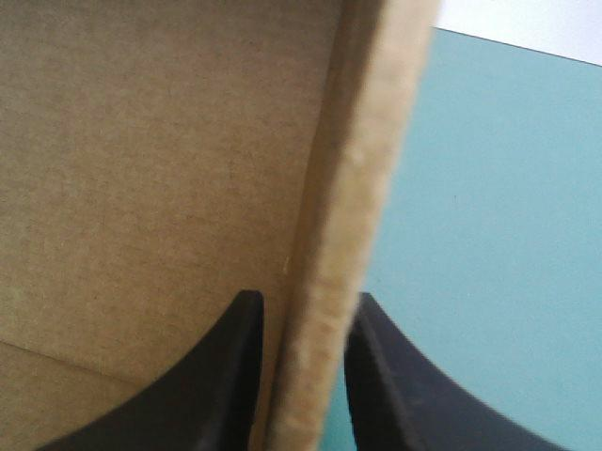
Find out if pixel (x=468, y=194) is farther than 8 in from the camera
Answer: yes
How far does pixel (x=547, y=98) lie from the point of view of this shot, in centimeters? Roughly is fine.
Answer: approx. 53 cm
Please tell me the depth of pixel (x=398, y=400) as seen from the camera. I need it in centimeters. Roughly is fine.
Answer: approx. 7 cm
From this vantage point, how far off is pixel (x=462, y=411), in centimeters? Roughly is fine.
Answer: approx. 7 cm
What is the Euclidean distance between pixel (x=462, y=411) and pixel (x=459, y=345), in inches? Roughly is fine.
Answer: approx. 15 in
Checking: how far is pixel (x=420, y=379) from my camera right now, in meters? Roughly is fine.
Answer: approx. 0.08 m
